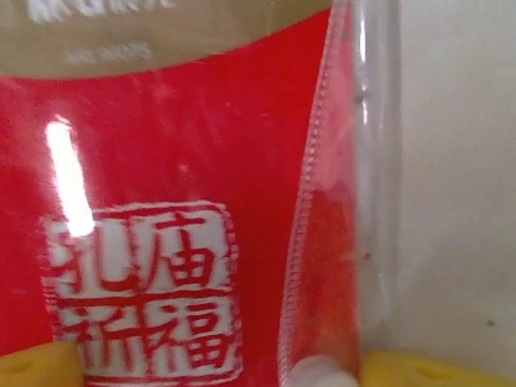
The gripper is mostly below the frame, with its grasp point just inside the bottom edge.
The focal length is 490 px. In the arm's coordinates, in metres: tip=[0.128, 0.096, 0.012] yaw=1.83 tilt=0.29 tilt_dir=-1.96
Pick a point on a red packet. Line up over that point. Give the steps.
Red packet: at (157, 176)
Where the gripper would land: (226, 369)
Offset right in the image ≈ -0.012 m
Offset up in the image ≈ 0.038 m
Image right, in the arm's axes = (cos(yaw), sin(yaw)) = (cos(1.83), sin(1.83)) = (-0.256, 0.967)
Image up, in the arm's axes = (-sin(yaw), cos(yaw)) = (-0.967, -0.256)
Move = offset right × image right + offset up × image up = -0.012 × (-0.256, 0.967) + 0.038 × (-0.967, -0.256) = (-0.034, -0.021) m
New position = tip + move = (0.128, 0.096) + (-0.034, -0.021) = (0.094, 0.075) m
Distance to move = √((-0.034)² + (-0.021)²) = 0.040 m
Lined up to begin with (within 0.02 m)? 0.040 ≥ 0.02, so no
